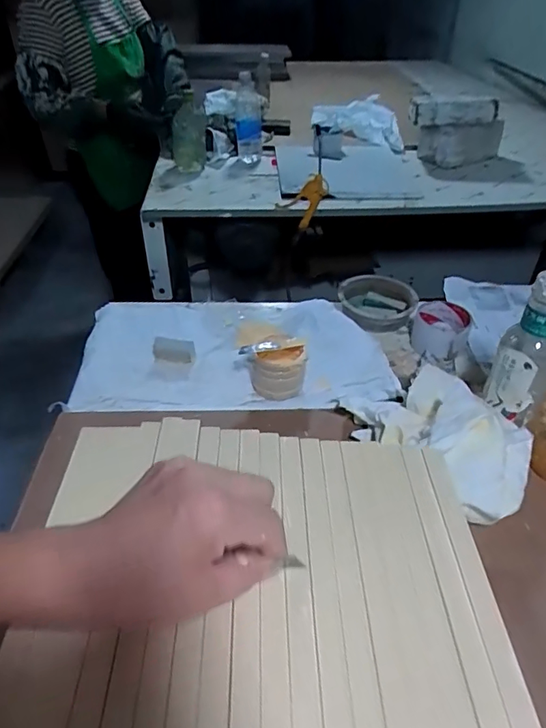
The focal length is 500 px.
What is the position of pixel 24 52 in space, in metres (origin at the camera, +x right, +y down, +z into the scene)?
(-0.658, -0.824, 1.321)

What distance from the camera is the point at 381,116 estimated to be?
161.5 cm

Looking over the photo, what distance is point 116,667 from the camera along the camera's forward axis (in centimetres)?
26.2

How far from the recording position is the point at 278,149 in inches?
58.28

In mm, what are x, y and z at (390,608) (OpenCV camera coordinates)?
(68, 141, 289)

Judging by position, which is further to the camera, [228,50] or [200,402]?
[228,50]

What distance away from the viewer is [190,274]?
1.61 meters

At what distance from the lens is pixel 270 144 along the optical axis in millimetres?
1484

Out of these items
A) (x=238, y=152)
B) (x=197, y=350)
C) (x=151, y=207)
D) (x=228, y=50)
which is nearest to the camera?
(x=197, y=350)

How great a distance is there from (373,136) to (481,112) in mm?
341

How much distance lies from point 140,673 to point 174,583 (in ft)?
0.18

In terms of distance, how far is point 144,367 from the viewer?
2.356ft

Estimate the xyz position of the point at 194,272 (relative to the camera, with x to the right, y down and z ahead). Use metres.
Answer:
(-0.251, -0.292, 1.603)

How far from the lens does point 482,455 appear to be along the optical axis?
48.8 cm

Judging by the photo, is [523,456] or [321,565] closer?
[321,565]

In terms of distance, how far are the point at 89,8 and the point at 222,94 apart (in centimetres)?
40.4

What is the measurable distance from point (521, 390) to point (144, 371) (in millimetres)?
487

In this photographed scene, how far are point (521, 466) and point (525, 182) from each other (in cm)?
102.1

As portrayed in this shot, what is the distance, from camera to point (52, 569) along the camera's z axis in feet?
0.80

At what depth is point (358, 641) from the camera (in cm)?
27.8

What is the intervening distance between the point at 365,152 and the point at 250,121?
34.1 centimetres

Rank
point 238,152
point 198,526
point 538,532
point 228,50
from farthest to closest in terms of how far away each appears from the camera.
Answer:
point 228,50 → point 238,152 → point 538,532 → point 198,526

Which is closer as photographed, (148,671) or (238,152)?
(148,671)
